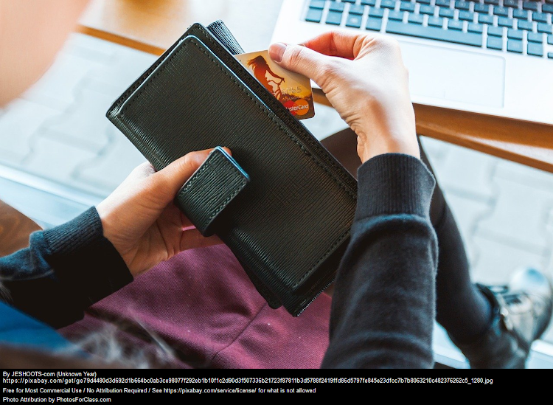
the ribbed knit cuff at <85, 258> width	6.4 centimeters
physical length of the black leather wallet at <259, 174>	20.3 centimeters
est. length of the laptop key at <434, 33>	7.9 centimeters
